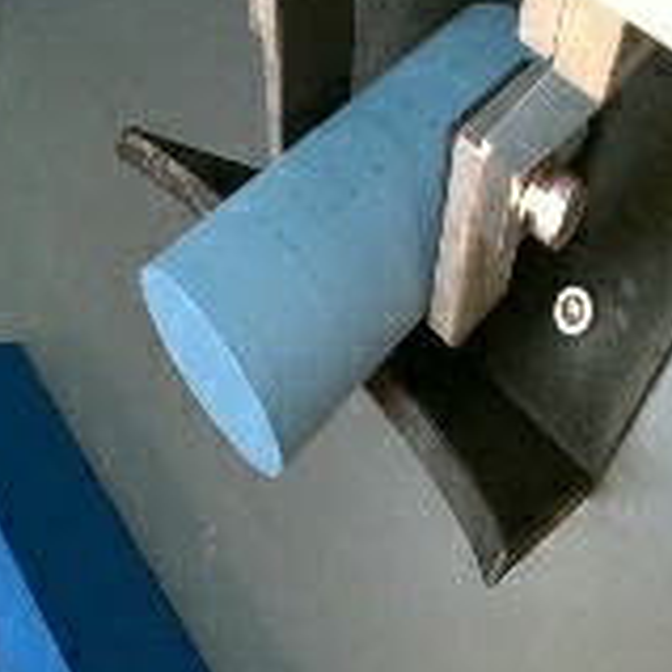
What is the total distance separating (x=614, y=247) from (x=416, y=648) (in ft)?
0.352

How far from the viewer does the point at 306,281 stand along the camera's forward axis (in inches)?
4.87

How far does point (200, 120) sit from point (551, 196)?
0.559 feet

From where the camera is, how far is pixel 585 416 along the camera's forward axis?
170 mm

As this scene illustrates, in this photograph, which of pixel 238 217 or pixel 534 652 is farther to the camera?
pixel 534 652

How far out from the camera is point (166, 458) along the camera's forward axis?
263mm

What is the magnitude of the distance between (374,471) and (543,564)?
0.056 meters

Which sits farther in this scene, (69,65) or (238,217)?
(69,65)

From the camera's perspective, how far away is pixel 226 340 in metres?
0.114

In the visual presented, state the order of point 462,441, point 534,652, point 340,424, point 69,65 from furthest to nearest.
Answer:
point 69,65 > point 340,424 > point 534,652 > point 462,441

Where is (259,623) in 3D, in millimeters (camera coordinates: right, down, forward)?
(-27, 78, 238)

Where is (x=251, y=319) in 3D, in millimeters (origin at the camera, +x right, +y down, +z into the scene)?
(-15, -2, 116)

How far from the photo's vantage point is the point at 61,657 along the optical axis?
22.0 cm

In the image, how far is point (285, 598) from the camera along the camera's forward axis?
0.231 metres

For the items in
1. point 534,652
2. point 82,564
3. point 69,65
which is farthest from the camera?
point 69,65

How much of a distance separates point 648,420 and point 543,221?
7.4cm

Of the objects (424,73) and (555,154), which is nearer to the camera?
(555,154)

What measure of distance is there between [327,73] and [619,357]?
0.294 feet

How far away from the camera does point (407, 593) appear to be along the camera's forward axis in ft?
0.674

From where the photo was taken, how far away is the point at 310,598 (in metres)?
0.225

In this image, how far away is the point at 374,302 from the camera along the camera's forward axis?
139mm

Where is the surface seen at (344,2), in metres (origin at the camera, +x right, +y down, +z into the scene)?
(0.002, -0.058, 0.153)
